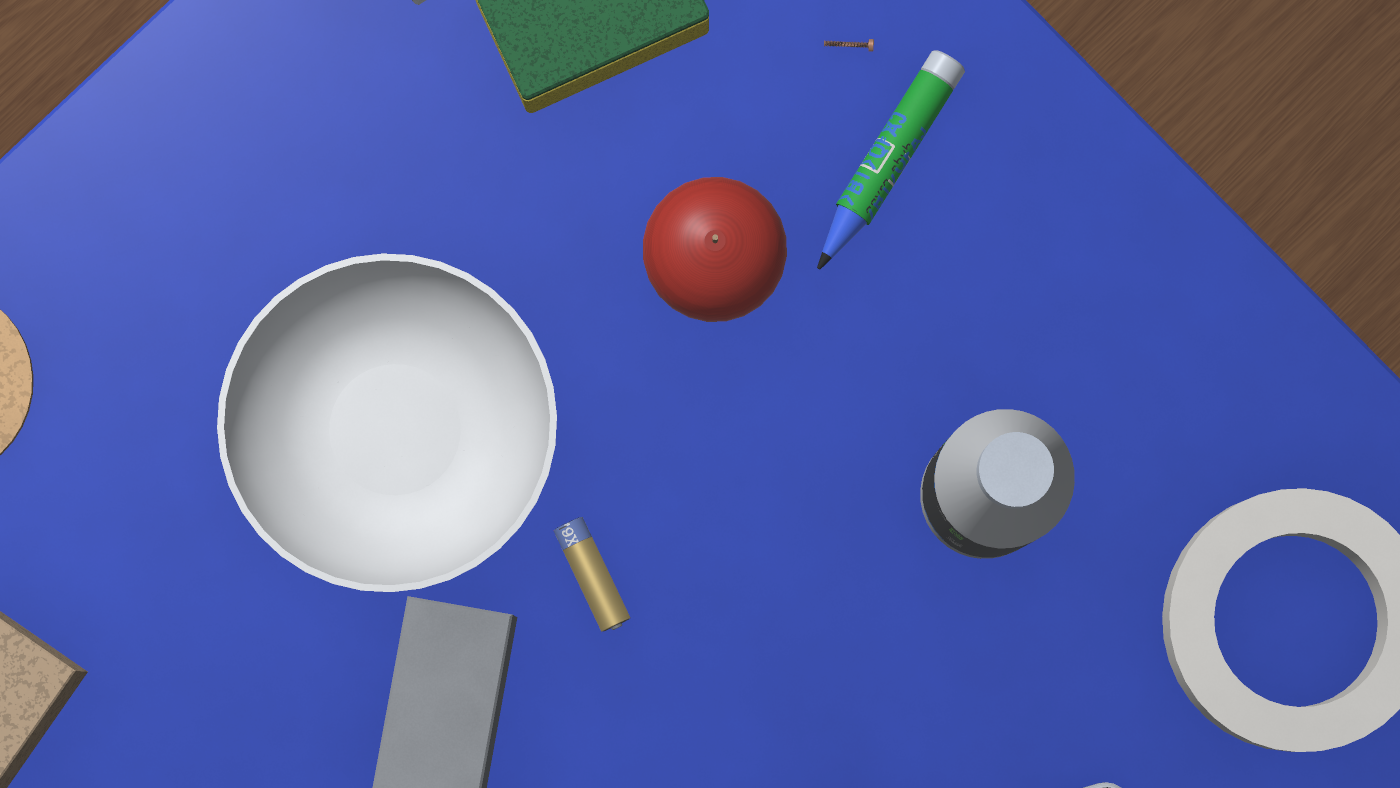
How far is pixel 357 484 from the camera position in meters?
1.57

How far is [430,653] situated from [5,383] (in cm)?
23.1

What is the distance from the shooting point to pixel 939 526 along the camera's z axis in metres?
1.53

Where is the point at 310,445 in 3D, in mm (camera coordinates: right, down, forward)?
(-173, 23, 1572)

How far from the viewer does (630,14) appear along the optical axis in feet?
5.10

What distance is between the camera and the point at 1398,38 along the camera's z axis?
2.37 metres

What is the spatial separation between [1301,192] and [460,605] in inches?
39.21

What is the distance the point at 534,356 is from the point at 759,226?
0.370ft

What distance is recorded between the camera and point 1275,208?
2357 mm

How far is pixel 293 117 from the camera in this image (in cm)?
159.1

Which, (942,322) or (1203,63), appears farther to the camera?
(1203,63)

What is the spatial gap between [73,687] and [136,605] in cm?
4.6

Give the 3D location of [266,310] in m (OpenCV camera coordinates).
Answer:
(-0.188, -0.036, 1.539)

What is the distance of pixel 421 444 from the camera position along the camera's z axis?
1573 millimetres

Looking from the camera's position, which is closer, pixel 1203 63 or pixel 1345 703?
pixel 1345 703

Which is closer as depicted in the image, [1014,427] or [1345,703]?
[1014,427]

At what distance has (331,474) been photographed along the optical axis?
157.2cm
